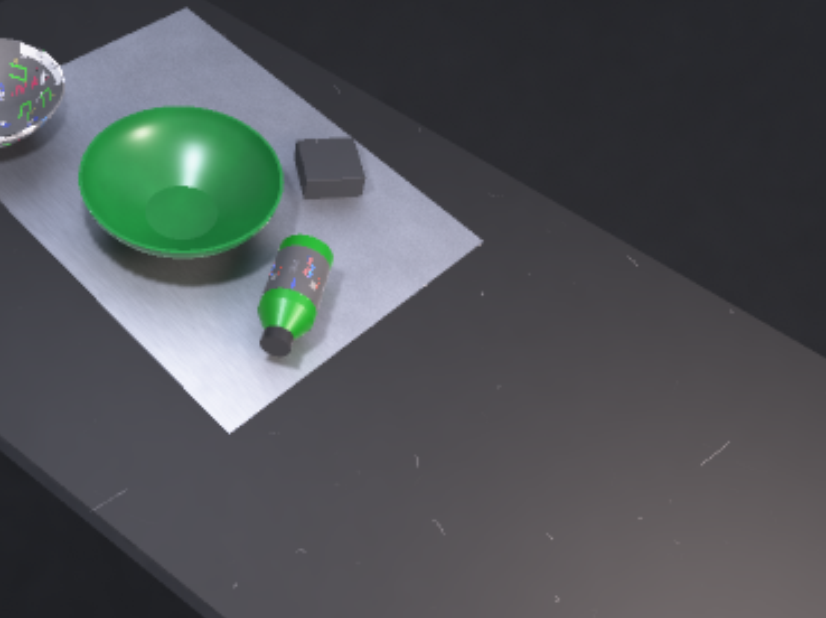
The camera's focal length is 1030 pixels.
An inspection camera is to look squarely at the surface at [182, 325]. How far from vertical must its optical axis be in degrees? 0 degrees
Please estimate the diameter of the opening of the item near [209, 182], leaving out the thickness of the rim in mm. 198 mm
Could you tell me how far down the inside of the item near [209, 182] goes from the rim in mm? 56 mm
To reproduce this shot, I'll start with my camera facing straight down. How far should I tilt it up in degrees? 39 degrees
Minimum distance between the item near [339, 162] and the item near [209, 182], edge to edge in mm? 39 mm
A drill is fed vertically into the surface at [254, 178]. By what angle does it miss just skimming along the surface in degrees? 48 degrees
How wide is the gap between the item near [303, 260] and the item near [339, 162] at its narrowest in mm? 95 mm
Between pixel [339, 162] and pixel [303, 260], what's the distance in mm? 170 mm
